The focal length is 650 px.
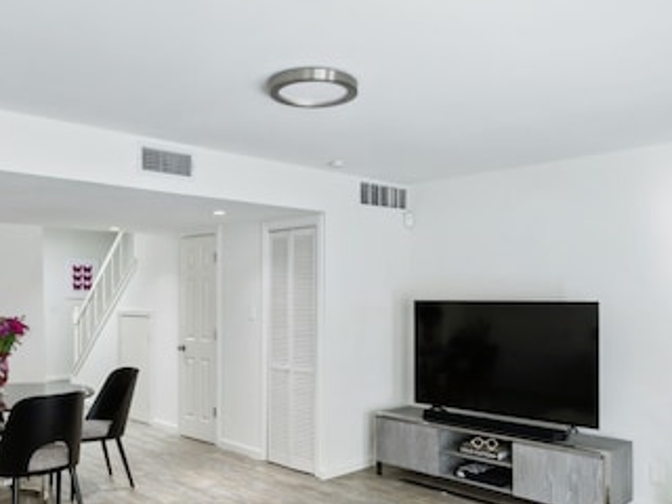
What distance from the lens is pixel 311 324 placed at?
510 centimetres

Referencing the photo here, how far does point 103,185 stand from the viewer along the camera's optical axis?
12.2 feet

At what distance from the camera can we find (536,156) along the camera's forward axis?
446cm

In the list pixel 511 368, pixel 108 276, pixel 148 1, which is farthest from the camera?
pixel 108 276

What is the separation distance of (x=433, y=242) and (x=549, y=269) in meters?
1.07

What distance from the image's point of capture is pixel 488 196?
502 centimetres

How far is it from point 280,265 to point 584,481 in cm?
282

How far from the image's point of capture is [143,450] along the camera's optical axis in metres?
5.72

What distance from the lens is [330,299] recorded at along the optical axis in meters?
5.05

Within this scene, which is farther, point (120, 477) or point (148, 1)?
point (120, 477)

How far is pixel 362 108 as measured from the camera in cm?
331

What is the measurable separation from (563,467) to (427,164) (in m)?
2.23

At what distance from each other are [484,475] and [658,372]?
1314mm

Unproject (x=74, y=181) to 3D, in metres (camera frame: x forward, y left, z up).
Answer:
(3.57, 1.42, 0.37)

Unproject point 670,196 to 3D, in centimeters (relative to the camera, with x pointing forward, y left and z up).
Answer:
(406, -206, 33)

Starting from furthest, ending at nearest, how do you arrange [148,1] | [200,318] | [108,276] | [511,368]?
[108,276]
[200,318]
[511,368]
[148,1]

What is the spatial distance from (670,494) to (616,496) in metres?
0.44

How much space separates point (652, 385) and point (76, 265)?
25.4ft

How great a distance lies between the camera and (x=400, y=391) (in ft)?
18.1

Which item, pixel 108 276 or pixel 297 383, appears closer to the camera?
pixel 297 383

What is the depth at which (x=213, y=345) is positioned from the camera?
605 centimetres

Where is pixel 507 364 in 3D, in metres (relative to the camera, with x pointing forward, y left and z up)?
(4.36, -1.15, -0.77)

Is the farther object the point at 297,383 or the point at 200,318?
the point at 200,318
